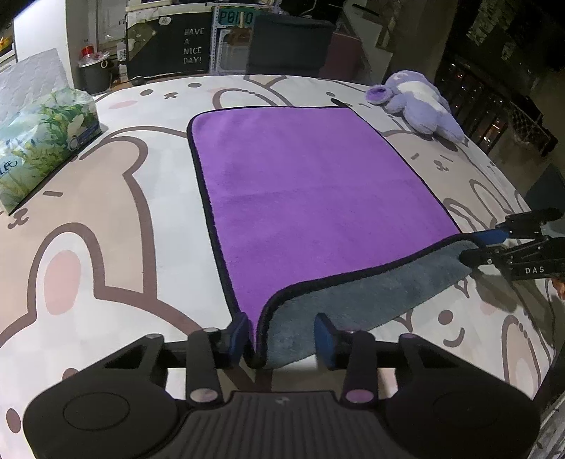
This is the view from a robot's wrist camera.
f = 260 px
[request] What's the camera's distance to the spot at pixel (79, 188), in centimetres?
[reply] approximately 22.0 cm
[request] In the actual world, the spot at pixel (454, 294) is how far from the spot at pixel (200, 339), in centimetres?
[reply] approximately 25.4 cm
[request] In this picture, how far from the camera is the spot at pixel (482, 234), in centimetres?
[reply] approximately 24.4 cm
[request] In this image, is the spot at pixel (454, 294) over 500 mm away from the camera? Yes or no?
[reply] no
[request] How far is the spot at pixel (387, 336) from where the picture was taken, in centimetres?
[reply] approximately 19.4 cm
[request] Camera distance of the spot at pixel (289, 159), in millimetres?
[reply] approximately 286 mm
